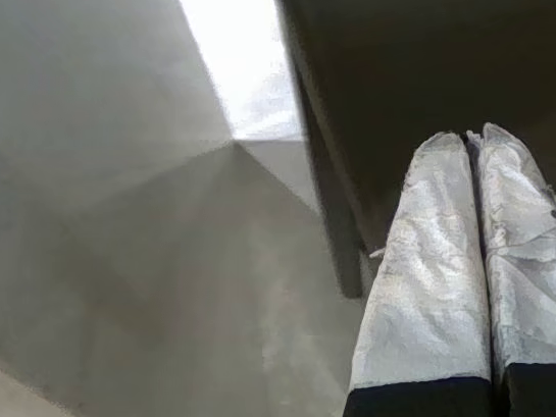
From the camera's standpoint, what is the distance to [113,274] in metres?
0.50

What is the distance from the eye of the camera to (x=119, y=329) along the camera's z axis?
1.586ft

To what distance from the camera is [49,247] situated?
0.40m

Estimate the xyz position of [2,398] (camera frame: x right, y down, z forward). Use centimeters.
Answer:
(-12.0, 8.4, 32.5)

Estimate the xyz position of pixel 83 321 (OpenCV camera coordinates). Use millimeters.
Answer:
(-113, 67, 427)

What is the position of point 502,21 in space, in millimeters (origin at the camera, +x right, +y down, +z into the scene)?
(104, -88, 296)

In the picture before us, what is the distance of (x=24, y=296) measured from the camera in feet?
1.18

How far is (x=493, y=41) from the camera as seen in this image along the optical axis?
11.43 inches

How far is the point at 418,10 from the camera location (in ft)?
1.03

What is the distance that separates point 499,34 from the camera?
29.1 cm

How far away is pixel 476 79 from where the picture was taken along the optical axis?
0.935ft

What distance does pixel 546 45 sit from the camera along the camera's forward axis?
0.28 m
